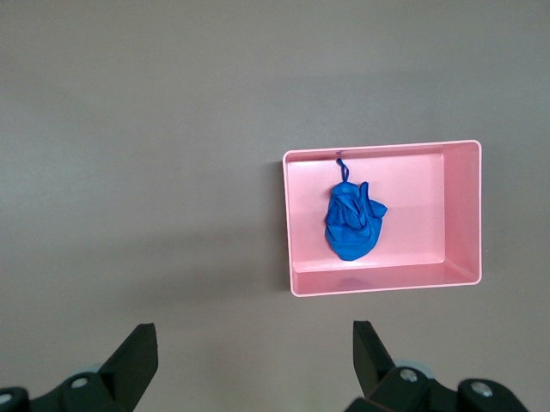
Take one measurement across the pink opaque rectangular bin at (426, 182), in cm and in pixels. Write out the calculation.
Real size ≈ 33.1 cm
Edge pixels: (287, 224), (480, 213)
Apparent size = √((480 - 287)² + (224 - 213)²) = 193 px
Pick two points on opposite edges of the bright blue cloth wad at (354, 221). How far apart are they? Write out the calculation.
Real size ≈ 14.6 cm
Edge pixels: (347, 260), (362, 183)
Apparent size = √((362 - 347)² + (260 - 183)²) = 78 px
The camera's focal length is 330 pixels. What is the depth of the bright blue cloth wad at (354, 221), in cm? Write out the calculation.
Distance = focal length · real size / apparent size = 330 · 14.6 / 78 = 61.8 cm
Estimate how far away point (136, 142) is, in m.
0.62
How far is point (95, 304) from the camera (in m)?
0.65
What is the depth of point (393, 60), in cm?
60.6
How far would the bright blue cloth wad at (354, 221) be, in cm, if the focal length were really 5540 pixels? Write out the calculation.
Distance = focal length · real size / apparent size = 5540 · 14.6 / 78 = 1037.0 cm
